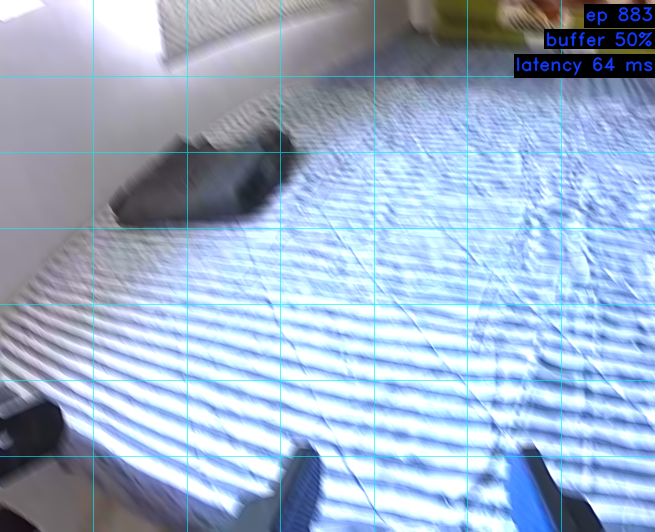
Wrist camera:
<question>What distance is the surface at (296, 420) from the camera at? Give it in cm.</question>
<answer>approx. 32.8 cm</answer>
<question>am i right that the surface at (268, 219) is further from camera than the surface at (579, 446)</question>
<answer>yep</answer>
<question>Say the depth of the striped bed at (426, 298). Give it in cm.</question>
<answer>approx. 40.8 cm</answer>
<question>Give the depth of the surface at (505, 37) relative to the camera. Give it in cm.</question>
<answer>approx. 148.0 cm</answer>
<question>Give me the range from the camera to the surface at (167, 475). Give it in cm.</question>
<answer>approx. 31.8 cm</answer>
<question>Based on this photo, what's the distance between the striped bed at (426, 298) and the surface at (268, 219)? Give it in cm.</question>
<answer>approx. 26.5 cm</answer>
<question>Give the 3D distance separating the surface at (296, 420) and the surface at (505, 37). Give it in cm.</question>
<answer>approx. 164.9 cm</answer>
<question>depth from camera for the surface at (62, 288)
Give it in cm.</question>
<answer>approx. 60.9 cm</answer>
